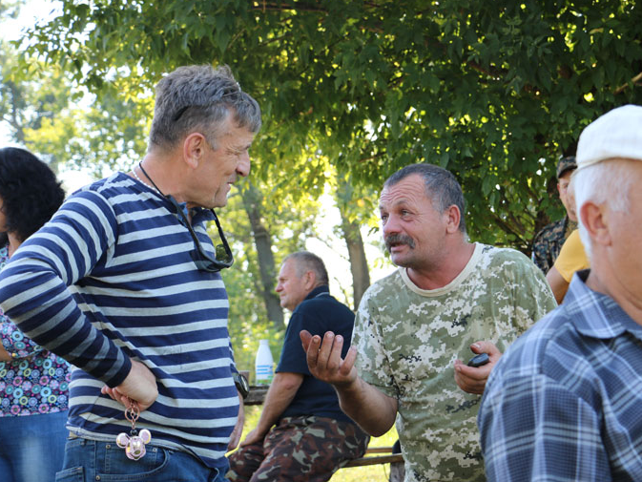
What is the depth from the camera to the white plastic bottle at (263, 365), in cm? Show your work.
Edge pixels: (264, 339), (264, 385)
Physical size parallel to the image plane ≈ 40.0 cm
Size in the image = 385 - 339 = 46 px
Focal length ≈ 920 px
Distance = focal length * physical size / size in the image = 920 * 40.0 / 46 = 800.0 cm
